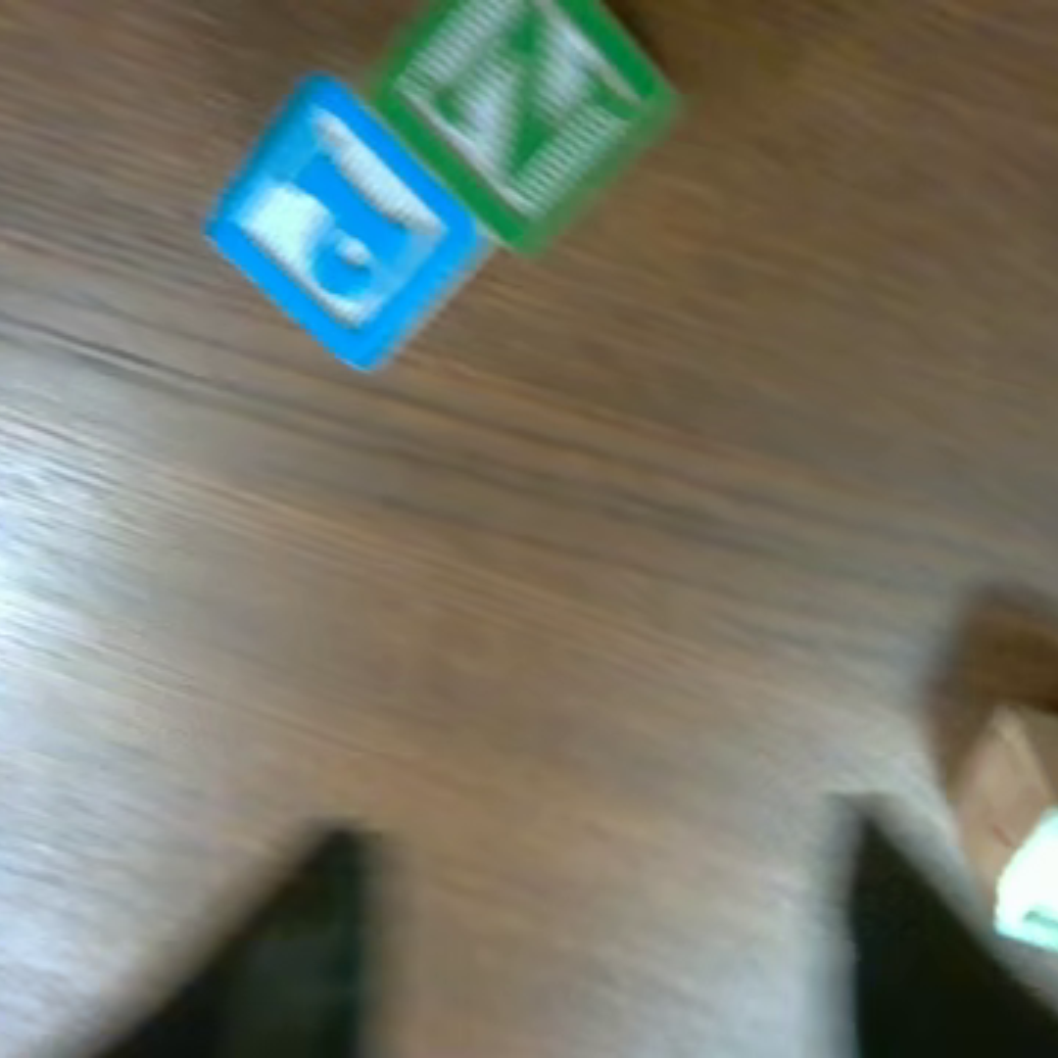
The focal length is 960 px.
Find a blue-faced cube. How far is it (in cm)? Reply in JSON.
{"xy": [339, 224], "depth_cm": 13.4}
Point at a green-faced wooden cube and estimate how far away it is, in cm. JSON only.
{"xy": [521, 92], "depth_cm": 12.3}
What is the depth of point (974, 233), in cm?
15.1
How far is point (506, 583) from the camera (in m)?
0.190
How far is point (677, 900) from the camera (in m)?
0.219
